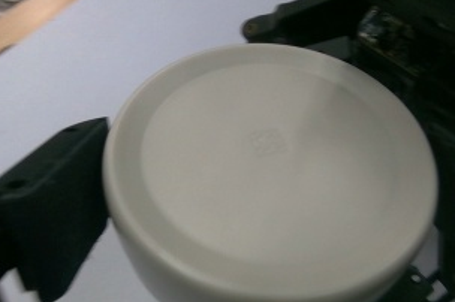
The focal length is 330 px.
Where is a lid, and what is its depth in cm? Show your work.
Position in the image: (270, 181)
Edges: (109, 138), (431, 214)
Size in pixels = sqrt((431 - 109)**2 + (214 - 138)**2) = 331 px
Actual size ~ 7.5 cm
Depth = focal length * actual size / size in pixels = 330 * 7.5 / 331 = 7.5 cm
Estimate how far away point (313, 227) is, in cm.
6.8
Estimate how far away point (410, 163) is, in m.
0.076
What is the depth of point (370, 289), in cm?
6.1
